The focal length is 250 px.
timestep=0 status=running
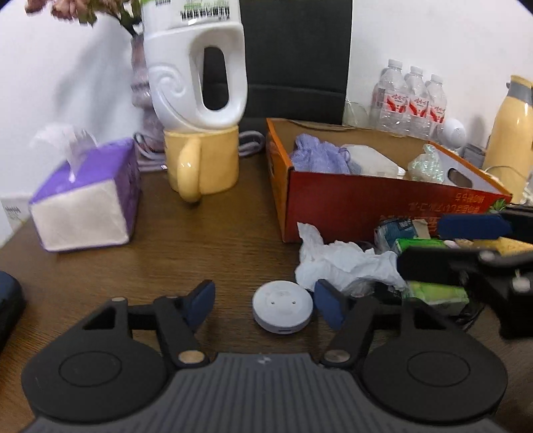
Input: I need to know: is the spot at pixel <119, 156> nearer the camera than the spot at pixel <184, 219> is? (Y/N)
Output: Y
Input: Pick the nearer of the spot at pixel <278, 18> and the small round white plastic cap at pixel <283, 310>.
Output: small round white plastic cap at pixel <283, 310>
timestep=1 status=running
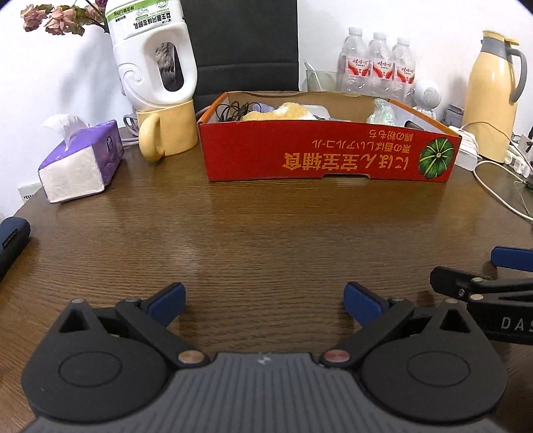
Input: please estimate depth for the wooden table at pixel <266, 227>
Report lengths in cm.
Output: 21.5
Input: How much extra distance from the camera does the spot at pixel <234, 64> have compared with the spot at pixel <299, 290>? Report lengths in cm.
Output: 25.8
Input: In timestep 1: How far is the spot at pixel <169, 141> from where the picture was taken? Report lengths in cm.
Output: 34.0
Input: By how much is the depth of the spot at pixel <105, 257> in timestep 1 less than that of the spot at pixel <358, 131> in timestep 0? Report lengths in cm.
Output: 19.6
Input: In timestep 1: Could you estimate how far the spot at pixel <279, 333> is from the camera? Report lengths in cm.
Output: 13.7
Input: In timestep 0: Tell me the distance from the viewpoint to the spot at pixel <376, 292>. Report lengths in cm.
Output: 15.7
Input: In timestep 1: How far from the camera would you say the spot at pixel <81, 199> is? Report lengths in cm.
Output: 26.8
